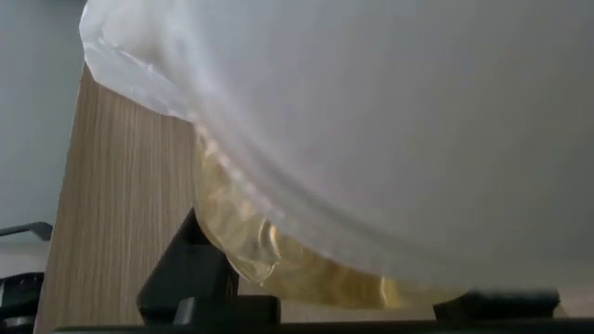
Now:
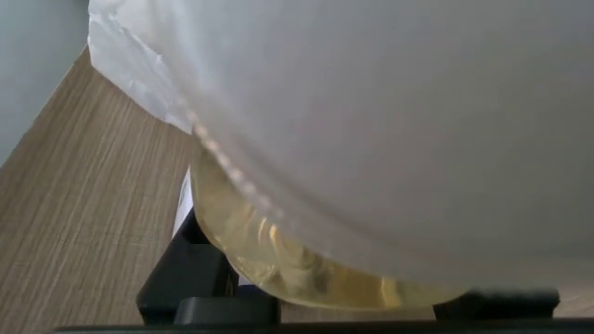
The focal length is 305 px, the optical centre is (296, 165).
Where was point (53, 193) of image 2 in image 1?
[104, 193]
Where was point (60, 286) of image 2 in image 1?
[133, 256]
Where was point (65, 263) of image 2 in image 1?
[131, 240]
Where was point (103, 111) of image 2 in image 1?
[117, 119]
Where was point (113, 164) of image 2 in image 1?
[140, 161]
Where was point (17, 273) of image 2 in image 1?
[102, 252]
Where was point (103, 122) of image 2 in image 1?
[120, 128]
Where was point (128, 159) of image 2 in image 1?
[149, 154]
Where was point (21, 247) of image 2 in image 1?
[98, 235]
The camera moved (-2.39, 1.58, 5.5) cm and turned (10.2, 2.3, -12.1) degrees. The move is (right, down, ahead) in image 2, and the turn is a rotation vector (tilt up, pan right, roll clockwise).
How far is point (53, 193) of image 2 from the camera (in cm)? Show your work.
Same point in image 1: (104, 193)
Lens distortion: small
Corrected for the turn = (104, 193) rotated by (-10.2, -2.3, 12.1) degrees = (75, 205)
Shift in x = 75 - 53 = 22 px
Pixels from centre = 75 - 296 = -221 px
Depth = (focal length * move right - pixels from centre * move ahead) / shift = (305 * (-2.39) - (-221) * 5.5) / 22 = (-728.95 - (-1215.5)) / 22 = 486.55 / 22 = 22.1 cm
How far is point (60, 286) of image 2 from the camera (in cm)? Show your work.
Same point in image 1: (133, 256)
Lens distortion: small
Corrected for the turn = (133, 256) rotated by (-10.2, -2.3, 12.1) degrees = (83, 280)
Shift in x = 83 - 60 = 23 px
Pixels from centre = 83 - 296 = -213 px
Depth = (focal length * move right - pixels from centre * move ahead) / shift = (305 * (-2.39) - (-213) * 5.5) / 23 = (-728.95 - (-1171.5)) / 23 = 442.55 / 23 = 19.2 cm
